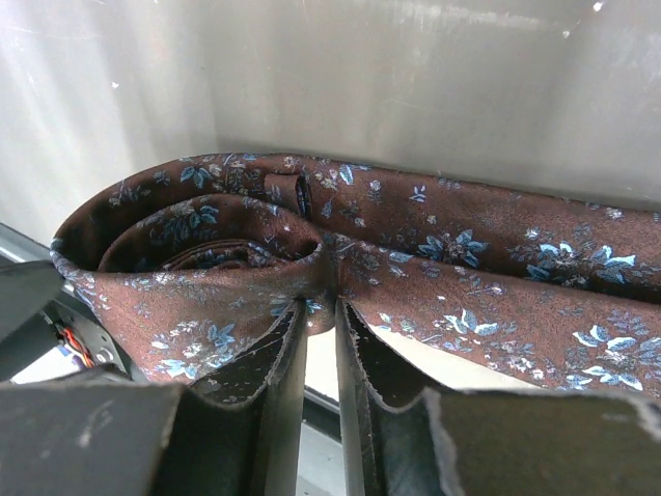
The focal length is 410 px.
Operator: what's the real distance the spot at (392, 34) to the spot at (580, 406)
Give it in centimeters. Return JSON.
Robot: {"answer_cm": 9.8}
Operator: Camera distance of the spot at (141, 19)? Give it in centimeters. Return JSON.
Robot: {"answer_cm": 14.1}
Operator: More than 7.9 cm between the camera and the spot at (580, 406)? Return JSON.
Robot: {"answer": false}
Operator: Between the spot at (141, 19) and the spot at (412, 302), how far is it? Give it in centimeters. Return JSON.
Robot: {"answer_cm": 13.4}
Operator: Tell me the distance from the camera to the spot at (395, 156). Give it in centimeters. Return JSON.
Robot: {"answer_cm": 12.0}
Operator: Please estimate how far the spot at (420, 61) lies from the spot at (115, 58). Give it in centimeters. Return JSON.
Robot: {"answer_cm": 12.3}
